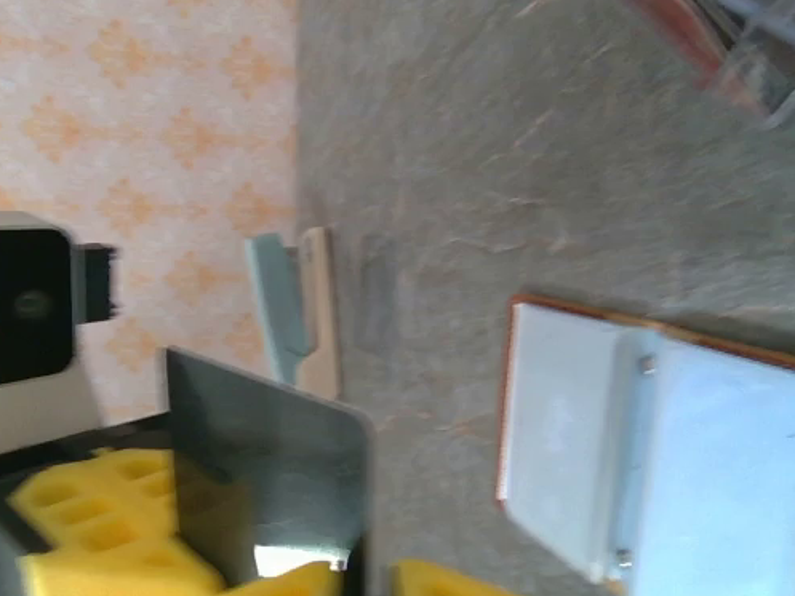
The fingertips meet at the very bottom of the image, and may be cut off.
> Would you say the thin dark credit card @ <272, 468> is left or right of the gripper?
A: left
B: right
A
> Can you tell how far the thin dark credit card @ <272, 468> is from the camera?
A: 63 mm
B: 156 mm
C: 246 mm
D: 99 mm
D
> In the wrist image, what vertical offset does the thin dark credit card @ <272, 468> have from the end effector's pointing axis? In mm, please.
Up by 13 mm.
